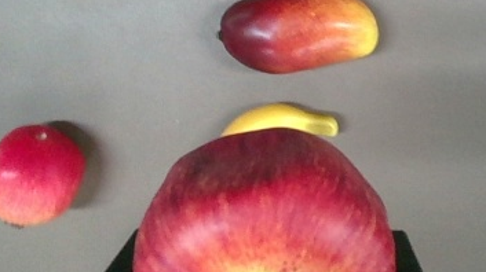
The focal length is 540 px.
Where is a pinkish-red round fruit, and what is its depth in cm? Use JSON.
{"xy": [33, 172], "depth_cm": 41.0}
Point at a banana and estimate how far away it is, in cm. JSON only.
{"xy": [278, 114], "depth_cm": 43.1}
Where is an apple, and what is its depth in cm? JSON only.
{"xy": [266, 268], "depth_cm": 12.0}
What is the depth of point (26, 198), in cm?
41.0
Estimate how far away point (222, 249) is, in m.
0.12
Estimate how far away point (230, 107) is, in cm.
46.0
